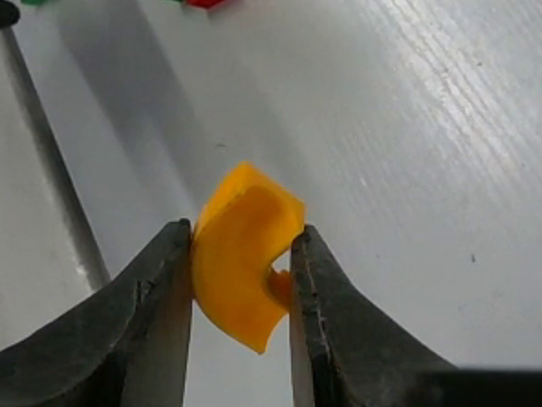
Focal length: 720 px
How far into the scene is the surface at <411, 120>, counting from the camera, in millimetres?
The depth is 295 mm.
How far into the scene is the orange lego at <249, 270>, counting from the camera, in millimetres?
The depth is 141 mm.
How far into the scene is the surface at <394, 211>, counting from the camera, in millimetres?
The depth is 302 mm.
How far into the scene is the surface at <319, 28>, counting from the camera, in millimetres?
The depth is 319 mm.
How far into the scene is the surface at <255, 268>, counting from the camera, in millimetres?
The depth is 141 mm.
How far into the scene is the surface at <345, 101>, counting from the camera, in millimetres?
The depth is 313 mm.
